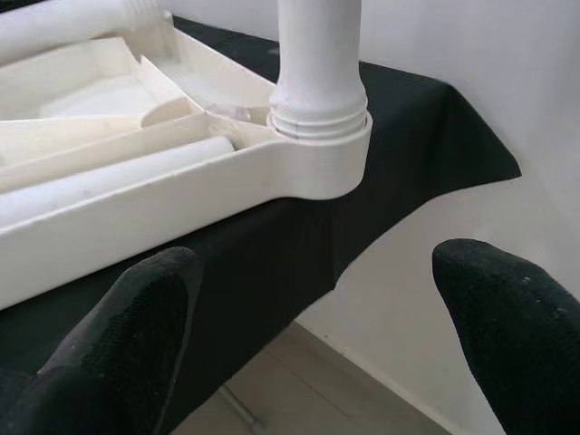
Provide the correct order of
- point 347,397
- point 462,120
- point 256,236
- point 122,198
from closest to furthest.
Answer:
point 122,198
point 256,236
point 462,120
point 347,397

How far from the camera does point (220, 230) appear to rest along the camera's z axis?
0.766 ft

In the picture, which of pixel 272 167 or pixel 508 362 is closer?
pixel 508 362

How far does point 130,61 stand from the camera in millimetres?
384

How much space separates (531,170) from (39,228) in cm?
43.8

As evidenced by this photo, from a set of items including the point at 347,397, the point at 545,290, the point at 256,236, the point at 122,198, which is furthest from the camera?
the point at 347,397

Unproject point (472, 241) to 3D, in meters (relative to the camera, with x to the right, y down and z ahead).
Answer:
(0.046, 0.006, 0.095)

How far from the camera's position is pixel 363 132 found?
0.776 ft

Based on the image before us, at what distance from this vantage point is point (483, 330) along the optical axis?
7.9 centimetres

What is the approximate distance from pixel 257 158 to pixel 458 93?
270mm

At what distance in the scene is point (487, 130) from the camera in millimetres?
383

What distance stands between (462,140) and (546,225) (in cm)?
13.8

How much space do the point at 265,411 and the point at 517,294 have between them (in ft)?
2.859

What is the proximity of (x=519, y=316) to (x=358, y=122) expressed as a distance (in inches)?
7.06

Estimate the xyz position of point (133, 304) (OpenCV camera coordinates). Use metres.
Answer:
(-0.030, 0.016, 0.068)

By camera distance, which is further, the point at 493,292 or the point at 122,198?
the point at 122,198

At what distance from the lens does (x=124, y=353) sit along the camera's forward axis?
0.061m

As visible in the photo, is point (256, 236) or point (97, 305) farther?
point (256, 236)

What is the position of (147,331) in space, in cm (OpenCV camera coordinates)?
(-2.8, 2.1, 6.9)

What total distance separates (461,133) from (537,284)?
1.200 ft

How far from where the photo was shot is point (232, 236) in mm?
234

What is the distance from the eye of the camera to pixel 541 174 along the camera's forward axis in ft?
1.283

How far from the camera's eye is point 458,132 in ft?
1.305
